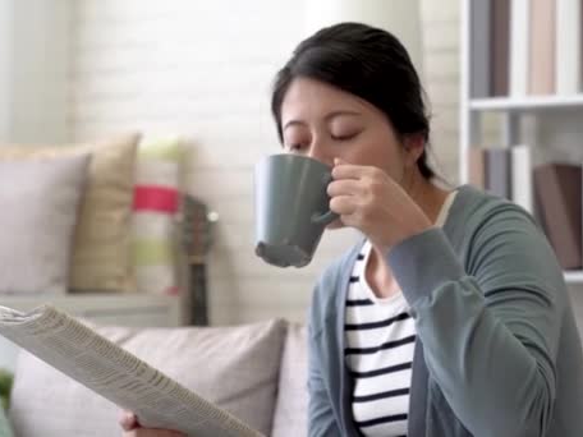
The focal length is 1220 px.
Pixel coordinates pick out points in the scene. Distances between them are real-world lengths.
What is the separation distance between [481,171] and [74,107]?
1490 mm

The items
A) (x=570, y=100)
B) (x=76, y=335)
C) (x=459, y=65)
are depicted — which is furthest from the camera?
(x=459, y=65)

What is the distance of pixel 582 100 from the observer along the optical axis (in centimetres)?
273

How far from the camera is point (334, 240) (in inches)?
131

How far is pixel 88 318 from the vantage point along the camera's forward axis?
307 cm

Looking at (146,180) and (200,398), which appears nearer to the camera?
(200,398)

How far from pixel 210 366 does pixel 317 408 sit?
1.71 feet

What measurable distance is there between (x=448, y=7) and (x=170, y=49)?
86 cm

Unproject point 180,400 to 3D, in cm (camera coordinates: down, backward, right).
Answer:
(18, -122, -11)

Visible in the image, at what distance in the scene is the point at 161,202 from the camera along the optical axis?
11.1ft

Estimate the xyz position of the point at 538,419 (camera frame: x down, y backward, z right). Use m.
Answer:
(0.19, -1.13, 0.23)

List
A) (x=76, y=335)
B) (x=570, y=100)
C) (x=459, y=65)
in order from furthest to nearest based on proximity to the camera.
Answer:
(x=459, y=65), (x=570, y=100), (x=76, y=335)

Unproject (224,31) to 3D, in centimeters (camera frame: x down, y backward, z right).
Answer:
(-54, -354, -19)

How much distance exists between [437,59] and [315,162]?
6.92 ft

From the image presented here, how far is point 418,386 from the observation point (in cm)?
133

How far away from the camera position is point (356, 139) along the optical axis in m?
1.33

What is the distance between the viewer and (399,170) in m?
1.39

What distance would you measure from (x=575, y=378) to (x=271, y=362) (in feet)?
2.80

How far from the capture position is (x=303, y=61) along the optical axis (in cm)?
139

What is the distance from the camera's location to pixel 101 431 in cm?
211

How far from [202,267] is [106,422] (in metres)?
1.31

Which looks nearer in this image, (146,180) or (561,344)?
(561,344)

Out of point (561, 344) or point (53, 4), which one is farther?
point (53, 4)
